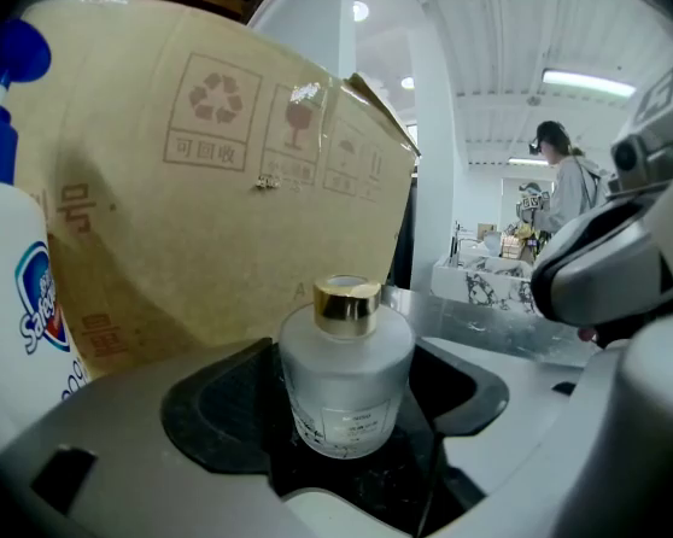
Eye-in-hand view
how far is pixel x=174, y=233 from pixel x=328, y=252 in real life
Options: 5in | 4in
5in
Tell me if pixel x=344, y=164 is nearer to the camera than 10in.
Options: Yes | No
Yes
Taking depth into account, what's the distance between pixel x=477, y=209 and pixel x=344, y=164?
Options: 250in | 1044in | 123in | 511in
250in
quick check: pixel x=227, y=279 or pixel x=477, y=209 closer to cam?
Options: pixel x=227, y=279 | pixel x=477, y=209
pixel x=227, y=279
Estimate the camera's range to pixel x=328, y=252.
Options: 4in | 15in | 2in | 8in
8in
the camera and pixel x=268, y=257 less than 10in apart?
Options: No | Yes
Yes
